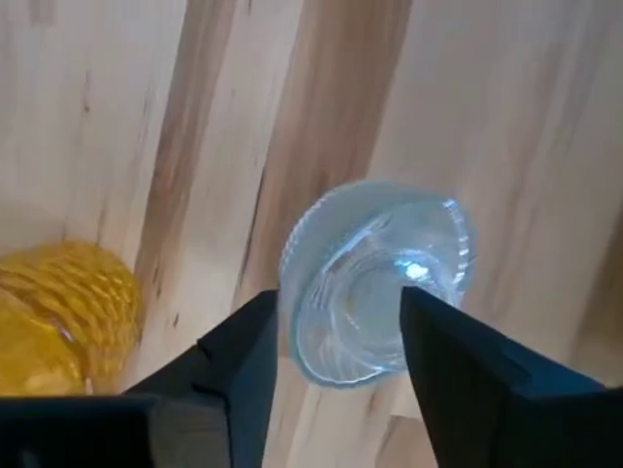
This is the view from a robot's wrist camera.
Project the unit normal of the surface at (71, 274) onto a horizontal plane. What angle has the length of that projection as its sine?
around 83°
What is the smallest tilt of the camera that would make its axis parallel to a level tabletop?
around 77°
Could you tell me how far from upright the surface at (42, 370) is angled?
around 34°
